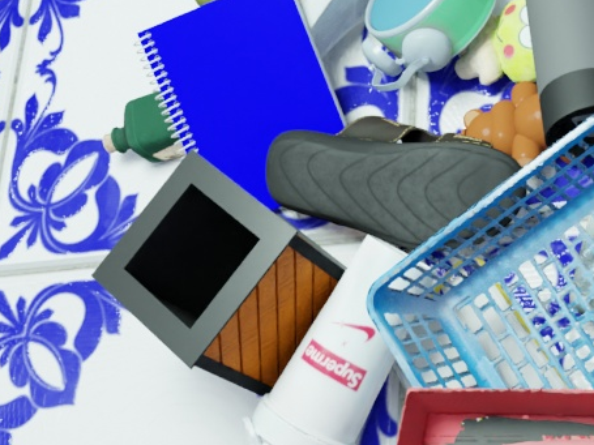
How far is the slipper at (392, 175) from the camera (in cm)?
110.8
